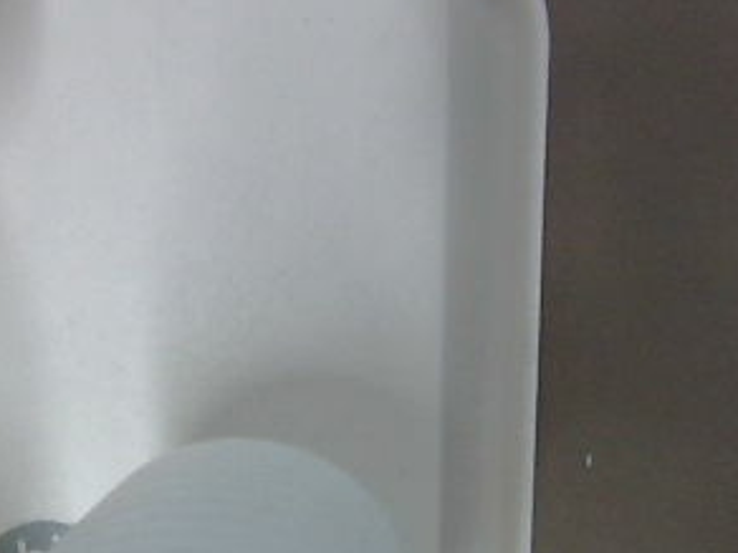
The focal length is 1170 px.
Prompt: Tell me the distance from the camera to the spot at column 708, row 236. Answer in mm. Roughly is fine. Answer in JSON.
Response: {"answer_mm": 253}

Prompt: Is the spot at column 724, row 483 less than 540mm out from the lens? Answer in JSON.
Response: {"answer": true}

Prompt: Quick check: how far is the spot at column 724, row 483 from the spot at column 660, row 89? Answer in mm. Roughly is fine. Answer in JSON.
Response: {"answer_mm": 87}

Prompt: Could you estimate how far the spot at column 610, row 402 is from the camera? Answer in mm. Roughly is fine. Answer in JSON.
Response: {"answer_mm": 256}

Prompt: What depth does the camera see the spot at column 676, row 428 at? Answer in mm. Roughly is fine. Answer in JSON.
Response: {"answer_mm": 256}

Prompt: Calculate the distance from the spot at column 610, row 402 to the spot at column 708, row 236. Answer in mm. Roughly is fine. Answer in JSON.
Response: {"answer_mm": 41}

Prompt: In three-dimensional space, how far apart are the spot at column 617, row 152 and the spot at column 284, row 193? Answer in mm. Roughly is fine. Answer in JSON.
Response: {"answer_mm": 71}

